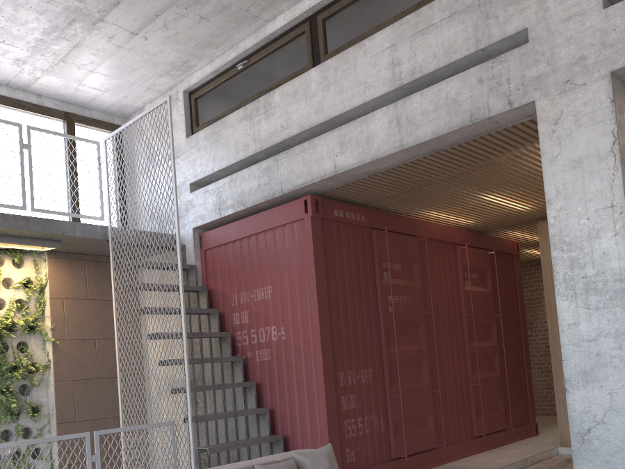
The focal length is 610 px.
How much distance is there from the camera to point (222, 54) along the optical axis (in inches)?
295

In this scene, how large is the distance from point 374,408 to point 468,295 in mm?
2647

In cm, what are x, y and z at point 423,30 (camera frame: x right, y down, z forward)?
(94, -170, 555)

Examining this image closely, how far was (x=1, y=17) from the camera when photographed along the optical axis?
254 inches

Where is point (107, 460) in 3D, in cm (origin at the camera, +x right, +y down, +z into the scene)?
(-257, 280, 726)

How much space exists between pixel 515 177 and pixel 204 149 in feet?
11.8

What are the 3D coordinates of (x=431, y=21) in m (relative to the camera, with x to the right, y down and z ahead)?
(1.00, -1.76, 5.50)

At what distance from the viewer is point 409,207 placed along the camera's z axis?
7.53 meters

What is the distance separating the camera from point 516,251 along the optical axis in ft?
32.1

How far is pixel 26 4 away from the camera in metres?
6.28

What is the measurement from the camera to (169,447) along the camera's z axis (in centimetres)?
587

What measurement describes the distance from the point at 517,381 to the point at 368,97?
5434mm

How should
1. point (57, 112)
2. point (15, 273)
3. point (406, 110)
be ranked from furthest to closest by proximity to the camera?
1. point (57, 112)
2. point (15, 273)
3. point (406, 110)

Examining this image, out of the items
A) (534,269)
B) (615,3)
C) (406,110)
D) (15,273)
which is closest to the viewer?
(615,3)

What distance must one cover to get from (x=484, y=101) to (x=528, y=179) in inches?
81.5

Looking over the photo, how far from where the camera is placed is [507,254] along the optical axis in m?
9.64

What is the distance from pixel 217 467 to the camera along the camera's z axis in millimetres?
3878

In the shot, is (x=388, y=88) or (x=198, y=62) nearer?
(x=388, y=88)

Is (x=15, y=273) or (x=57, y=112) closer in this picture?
(x=15, y=273)

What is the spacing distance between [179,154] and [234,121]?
3.63 ft

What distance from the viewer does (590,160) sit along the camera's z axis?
14.5 feet

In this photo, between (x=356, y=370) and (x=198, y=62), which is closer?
(x=356, y=370)

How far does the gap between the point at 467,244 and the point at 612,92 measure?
4.45 m
